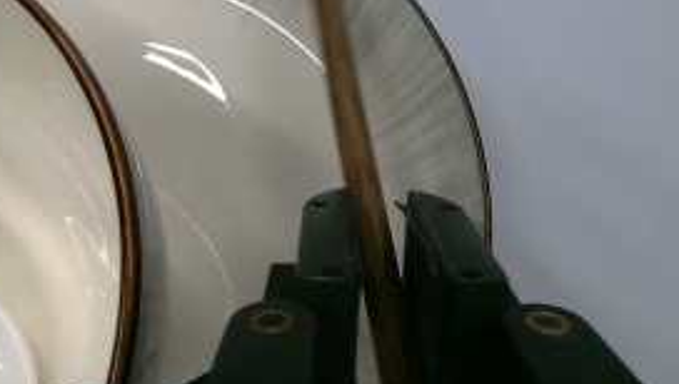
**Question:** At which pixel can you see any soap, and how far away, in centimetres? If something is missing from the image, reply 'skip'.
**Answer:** skip

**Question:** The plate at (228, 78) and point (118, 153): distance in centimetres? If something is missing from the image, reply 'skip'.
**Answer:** approx 7.7cm

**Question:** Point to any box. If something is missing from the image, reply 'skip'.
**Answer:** skip

